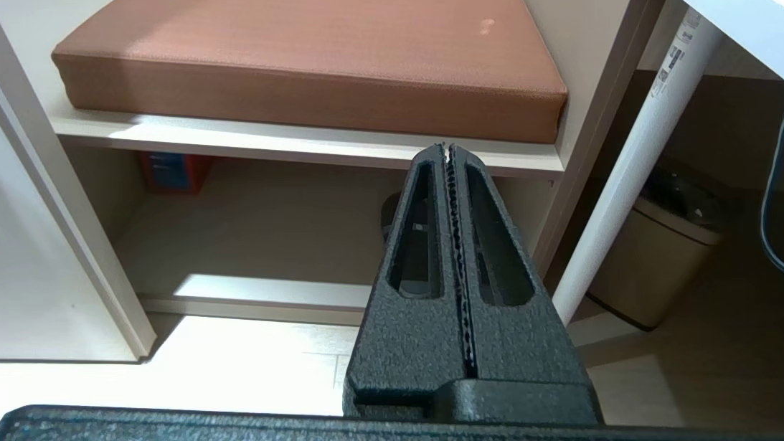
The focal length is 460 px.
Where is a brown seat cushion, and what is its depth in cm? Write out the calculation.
Location: (237, 38)
Edge pixels: (79, 27), (553, 62)
Apparent size = √((553 − 79)² + (62 − 27)²) = 475 px
Physical size ≈ 66.0 cm
Distance from the camera = focal length × physical size / apparent size = 460 × 66.0 / 475 = 63.9 cm
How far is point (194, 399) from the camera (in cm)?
77.1
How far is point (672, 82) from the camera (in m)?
0.45
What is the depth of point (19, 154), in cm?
51.0
